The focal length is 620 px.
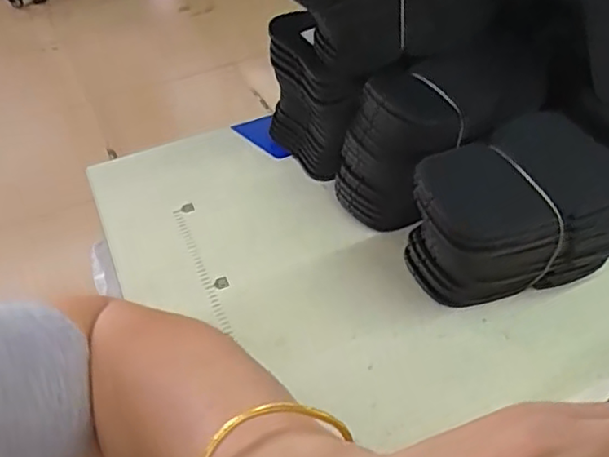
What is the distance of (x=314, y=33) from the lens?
539 millimetres

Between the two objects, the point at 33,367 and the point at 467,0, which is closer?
the point at 33,367

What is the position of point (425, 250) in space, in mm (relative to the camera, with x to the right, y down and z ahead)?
(92, 16, 466)

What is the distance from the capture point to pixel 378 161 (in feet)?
1.658

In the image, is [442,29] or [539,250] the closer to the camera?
[539,250]

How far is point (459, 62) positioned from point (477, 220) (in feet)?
0.605

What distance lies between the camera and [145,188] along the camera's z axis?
59.7 cm

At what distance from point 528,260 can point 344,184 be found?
17.6 centimetres

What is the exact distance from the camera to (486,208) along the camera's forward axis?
408 millimetres

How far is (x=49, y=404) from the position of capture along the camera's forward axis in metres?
0.273

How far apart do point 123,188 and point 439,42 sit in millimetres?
322

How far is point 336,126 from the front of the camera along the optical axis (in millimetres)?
543

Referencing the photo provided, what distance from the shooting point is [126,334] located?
30.9cm

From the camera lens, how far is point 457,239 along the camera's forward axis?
39.5 centimetres

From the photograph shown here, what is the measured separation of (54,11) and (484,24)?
233.2cm

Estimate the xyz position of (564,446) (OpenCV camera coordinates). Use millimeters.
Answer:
(61, 51, 142)

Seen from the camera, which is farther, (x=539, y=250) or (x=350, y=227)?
(x=350, y=227)

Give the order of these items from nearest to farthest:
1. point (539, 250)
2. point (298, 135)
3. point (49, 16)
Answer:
point (539, 250)
point (298, 135)
point (49, 16)

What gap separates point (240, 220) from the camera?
553 millimetres

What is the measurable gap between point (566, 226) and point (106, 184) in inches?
16.62

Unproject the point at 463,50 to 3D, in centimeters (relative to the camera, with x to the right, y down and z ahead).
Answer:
(13.4, -15.0, 51.5)

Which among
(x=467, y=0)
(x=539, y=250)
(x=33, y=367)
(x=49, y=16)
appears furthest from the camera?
(x=49, y=16)

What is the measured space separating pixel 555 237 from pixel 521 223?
0.088 ft
